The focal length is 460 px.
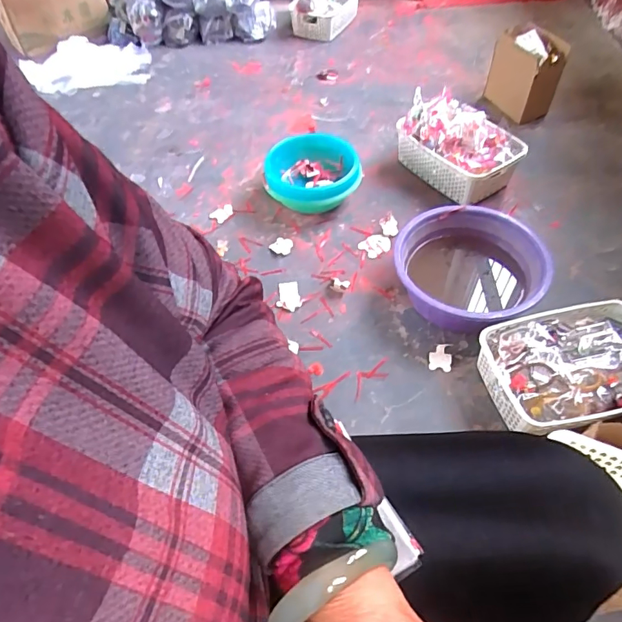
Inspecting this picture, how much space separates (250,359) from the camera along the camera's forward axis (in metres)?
0.29

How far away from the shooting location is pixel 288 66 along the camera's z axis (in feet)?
5.32

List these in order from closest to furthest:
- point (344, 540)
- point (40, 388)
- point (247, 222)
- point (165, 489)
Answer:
point (40, 388) → point (165, 489) → point (344, 540) → point (247, 222)

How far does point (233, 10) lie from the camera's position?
1.86m

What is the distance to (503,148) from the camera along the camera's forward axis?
3.451 ft

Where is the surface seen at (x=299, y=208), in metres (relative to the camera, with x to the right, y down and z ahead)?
(-0.028, -0.242, 1.080)

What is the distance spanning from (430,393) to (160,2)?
2.04m

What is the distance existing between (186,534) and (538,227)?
3.678 ft

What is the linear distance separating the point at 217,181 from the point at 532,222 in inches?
33.39

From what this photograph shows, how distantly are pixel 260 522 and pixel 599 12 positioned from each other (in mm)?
2054

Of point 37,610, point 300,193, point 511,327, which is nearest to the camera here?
point 37,610

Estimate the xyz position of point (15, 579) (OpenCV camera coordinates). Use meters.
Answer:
(-0.086, 0.078, 0.133)

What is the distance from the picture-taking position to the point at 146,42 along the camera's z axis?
6.338ft

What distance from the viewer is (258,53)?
1.71 m

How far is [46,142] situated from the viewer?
17.0cm

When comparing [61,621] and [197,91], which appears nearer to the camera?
[61,621]

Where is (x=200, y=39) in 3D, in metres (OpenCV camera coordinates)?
(-0.475, -1.172, 1.983)

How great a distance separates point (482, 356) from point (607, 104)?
1.04 m

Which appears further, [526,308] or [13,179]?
[526,308]

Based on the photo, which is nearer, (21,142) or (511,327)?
(21,142)

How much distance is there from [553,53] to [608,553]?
1.27 meters

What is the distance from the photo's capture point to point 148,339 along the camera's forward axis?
0.20 metres

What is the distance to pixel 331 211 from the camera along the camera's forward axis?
1.16m
